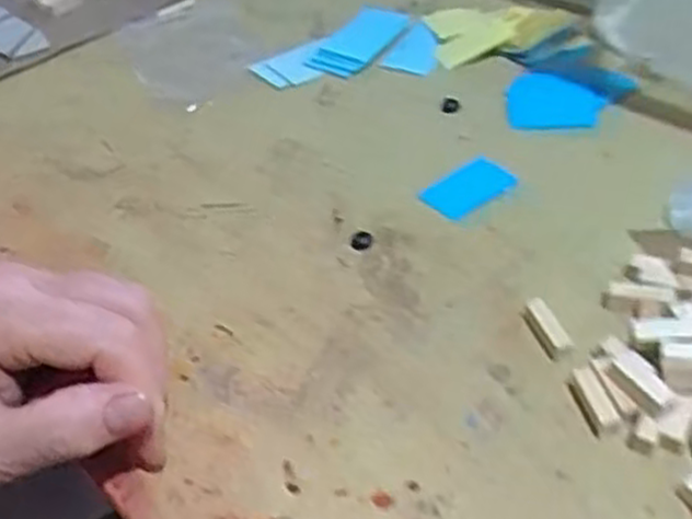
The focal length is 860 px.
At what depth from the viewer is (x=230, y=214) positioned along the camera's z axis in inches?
15.82

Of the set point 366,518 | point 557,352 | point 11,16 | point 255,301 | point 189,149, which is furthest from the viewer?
point 11,16

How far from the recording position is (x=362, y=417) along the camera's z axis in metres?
0.311

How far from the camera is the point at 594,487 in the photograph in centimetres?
28.5

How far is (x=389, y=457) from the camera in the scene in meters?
0.297

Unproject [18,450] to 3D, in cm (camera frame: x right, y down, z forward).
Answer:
(-10.3, 6.0, 26.6)

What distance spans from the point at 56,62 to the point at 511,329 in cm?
33.8

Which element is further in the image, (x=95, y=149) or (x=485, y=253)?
(x=95, y=149)

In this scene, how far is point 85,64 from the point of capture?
0.518 metres

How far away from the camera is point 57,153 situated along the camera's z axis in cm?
45.0

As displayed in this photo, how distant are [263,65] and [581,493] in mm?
318

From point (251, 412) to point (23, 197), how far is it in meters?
0.184

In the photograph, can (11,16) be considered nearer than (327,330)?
No

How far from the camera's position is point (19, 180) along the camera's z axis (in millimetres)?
428

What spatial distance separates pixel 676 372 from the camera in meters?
0.304

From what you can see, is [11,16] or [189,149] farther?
[11,16]

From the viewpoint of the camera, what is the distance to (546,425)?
12.01 inches

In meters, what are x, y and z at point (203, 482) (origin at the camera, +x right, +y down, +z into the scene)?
(-0.049, 0.076, 0.292)

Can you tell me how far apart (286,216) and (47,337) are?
14.9 centimetres

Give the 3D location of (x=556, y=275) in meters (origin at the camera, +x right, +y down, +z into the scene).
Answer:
(0.088, 0.007, 0.362)

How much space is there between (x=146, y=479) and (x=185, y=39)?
1.086ft

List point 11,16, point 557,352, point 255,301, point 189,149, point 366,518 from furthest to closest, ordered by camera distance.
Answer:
point 11,16, point 189,149, point 255,301, point 557,352, point 366,518

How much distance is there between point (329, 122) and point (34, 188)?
155 millimetres
